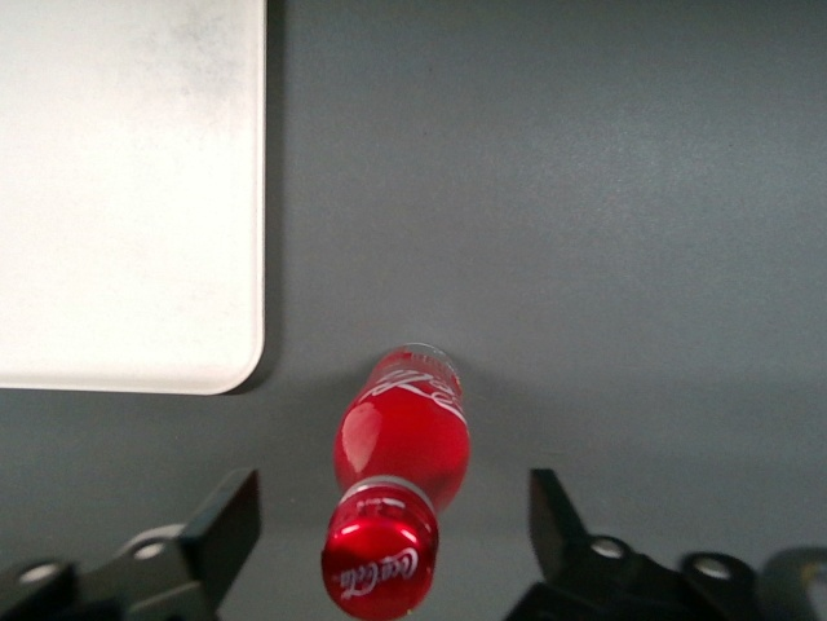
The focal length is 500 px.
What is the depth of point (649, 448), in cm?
28.6
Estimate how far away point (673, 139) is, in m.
0.276
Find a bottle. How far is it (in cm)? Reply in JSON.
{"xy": [401, 446], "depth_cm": 15.5}
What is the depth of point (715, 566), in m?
0.090
